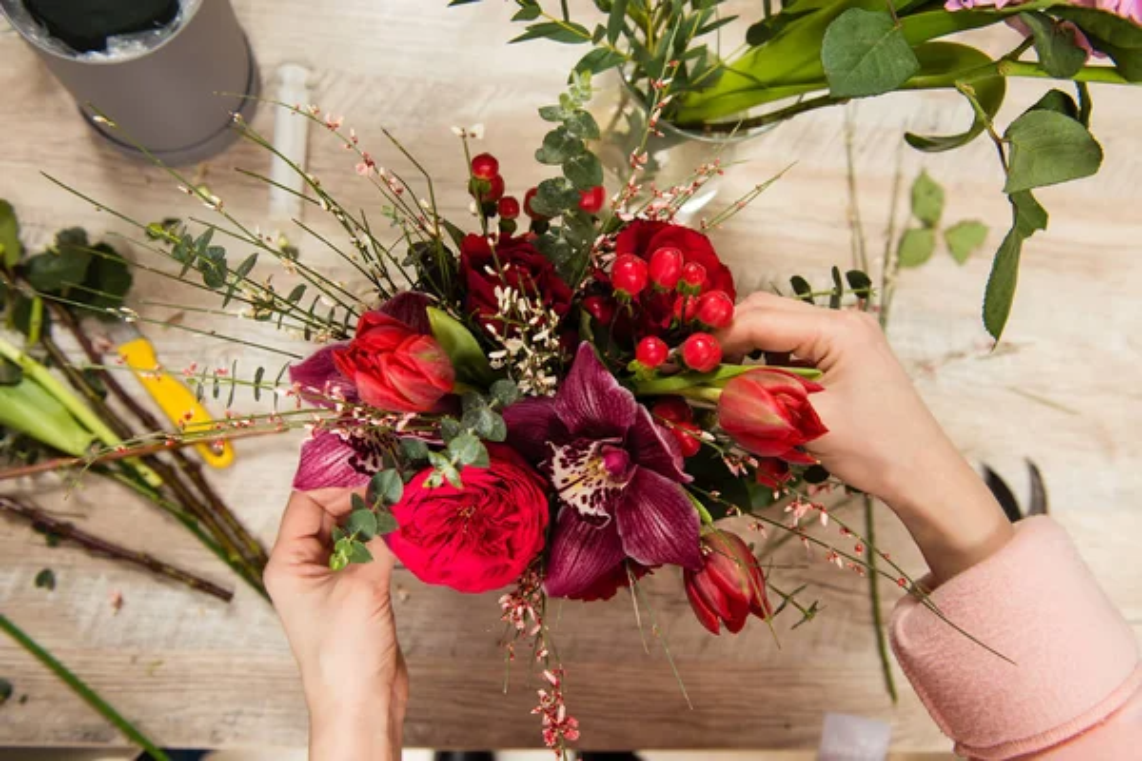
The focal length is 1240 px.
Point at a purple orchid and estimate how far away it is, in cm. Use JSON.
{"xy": [606, 480], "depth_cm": 55.0}
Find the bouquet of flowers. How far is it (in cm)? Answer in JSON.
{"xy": [528, 385], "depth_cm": 53.9}
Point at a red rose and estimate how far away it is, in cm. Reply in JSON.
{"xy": [472, 526], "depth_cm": 51.5}
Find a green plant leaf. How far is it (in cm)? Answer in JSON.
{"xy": [1009, 261], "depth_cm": 54.9}
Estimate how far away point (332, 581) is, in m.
0.690
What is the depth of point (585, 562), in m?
0.562
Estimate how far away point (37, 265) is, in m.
0.804
